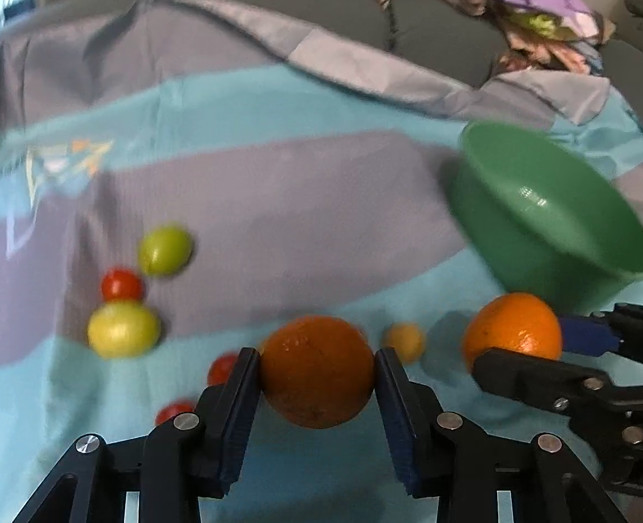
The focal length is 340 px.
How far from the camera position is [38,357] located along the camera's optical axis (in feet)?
0.483

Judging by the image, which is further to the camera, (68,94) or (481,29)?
(481,29)

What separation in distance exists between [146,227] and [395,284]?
194mm

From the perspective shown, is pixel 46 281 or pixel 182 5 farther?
pixel 182 5

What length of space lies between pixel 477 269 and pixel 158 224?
0.240 meters

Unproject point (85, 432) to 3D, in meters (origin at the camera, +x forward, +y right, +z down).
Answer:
(0.134, -0.125, 0.089)

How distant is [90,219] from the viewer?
217 mm

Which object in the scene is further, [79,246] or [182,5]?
[182,5]

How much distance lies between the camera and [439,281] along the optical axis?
0.222 meters

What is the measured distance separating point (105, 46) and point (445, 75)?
562 mm

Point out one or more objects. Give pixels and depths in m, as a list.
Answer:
- yellow-green fruit [123, 330]: 0.167 m
- green fruit [165, 250]: 0.212 m
- small red tomato [120, 284]: 0.194 m
- striped cloth [267, 197]: 0.277 m

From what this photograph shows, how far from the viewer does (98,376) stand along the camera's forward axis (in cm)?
16.3

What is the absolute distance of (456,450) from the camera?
6.3 cm

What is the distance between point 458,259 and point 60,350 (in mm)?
261

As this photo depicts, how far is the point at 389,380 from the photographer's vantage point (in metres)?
0.093

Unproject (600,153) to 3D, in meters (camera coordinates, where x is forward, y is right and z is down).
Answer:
(0.468, 0.525, -0.206)

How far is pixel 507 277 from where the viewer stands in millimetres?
215

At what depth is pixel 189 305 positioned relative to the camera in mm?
213
